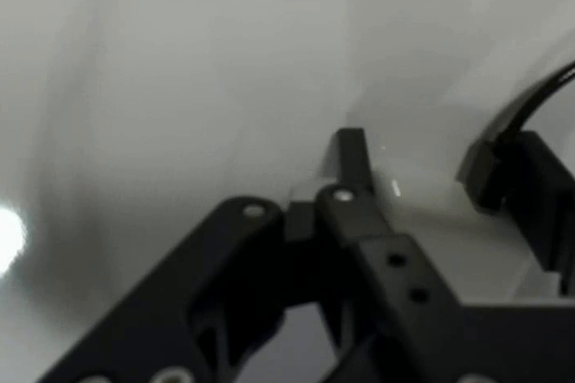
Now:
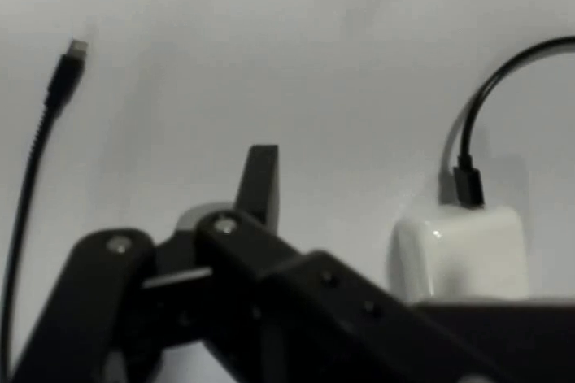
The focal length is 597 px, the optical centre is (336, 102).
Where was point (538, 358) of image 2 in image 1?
on the gripper
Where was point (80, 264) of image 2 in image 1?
on the gripper
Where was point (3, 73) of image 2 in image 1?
out of view
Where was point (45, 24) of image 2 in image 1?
out of view
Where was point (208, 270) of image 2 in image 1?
on the gripper
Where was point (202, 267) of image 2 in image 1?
on the gripper
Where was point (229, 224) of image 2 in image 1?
on the gripper
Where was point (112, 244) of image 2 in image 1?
on the gripper
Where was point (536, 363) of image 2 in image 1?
on the gripper
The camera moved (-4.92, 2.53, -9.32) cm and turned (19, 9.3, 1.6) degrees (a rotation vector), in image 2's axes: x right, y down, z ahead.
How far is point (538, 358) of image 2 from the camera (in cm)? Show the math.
In image 1: it moves with the camera, so can't triangulate
Estimated depth ≈ 8.5 cm
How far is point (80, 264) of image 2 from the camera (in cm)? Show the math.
In image 1: it moves with the camera, so can't triangulate
Estimated depth ≈ 10.0 cm
